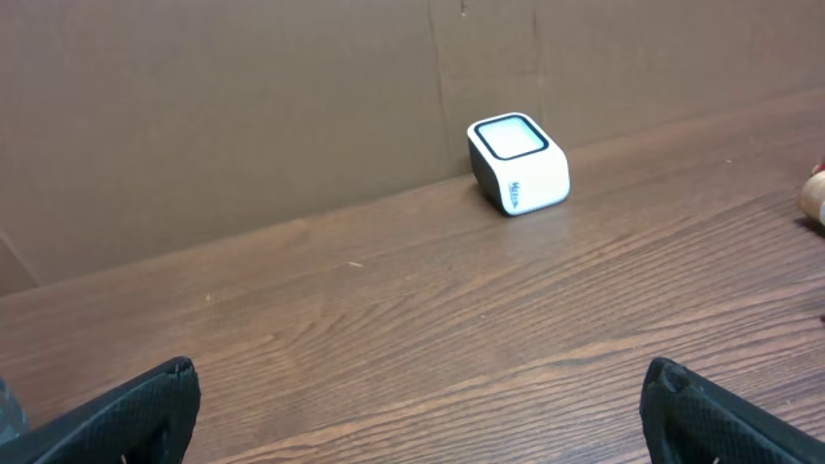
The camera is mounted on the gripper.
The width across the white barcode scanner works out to 106 mm.
